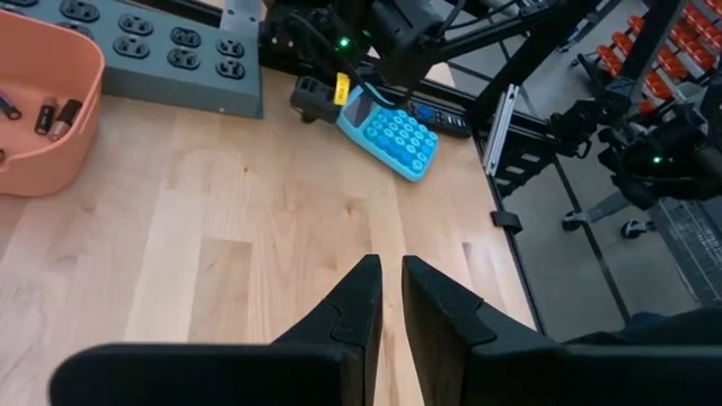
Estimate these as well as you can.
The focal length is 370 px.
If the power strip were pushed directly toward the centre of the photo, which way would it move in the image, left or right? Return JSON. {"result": "right"}
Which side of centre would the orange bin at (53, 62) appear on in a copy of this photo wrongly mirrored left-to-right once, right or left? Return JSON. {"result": "right"}
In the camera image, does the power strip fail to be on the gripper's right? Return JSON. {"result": "yes"}
